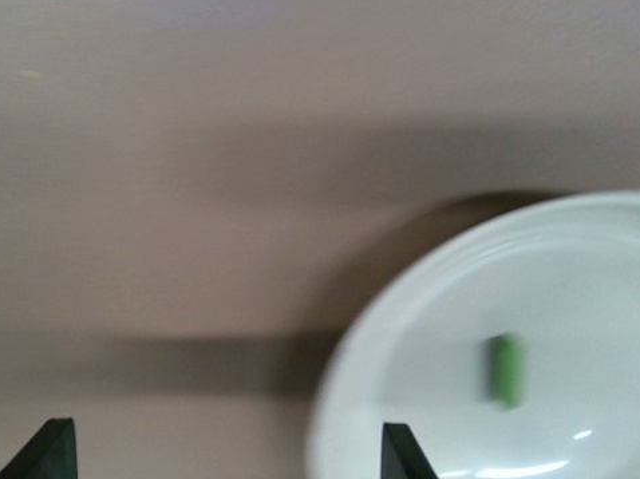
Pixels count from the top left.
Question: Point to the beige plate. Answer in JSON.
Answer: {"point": [639, 270]}

